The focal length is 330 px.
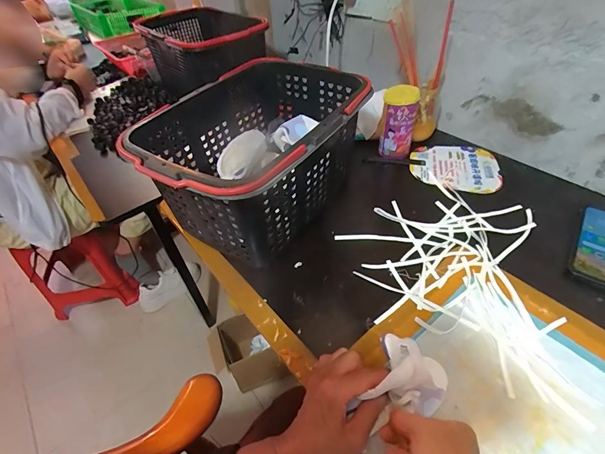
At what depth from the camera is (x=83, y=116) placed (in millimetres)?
935

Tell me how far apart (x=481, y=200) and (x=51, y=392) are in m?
1.634

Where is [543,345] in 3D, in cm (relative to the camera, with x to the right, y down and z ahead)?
(28.2, 13.9, 38.3)

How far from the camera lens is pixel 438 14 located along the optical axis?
65.7 cm

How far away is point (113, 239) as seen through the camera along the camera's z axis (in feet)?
4.155

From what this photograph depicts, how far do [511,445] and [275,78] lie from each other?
64.6cm

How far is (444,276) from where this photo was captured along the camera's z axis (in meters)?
0.465

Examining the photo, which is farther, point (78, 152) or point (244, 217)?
point (78, 152)

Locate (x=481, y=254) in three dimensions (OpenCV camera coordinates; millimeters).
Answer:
(264, 41, 482)

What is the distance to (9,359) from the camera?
1319 mm

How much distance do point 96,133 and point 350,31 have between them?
28.13 inches

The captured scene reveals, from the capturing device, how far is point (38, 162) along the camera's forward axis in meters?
0.979

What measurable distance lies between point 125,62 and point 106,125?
393 millimetres

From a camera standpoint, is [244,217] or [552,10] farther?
[552,10]

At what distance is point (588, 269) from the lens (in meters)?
0.451

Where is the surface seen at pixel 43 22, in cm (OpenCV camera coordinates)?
(-139.9, -110.4, 177.1)

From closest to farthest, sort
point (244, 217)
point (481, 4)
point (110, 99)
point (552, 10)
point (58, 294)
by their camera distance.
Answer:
point (244, 217) < point (552, 10) < point (481, 4) < point (110, 99) < point (58, 294)

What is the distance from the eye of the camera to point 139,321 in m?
1.322

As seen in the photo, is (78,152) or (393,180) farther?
(78,152)

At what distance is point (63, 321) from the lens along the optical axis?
1.345 metres

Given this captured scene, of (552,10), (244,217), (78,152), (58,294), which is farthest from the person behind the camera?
(58,294)

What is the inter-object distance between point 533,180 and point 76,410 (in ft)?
5.450

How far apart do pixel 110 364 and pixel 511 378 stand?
1.433 m
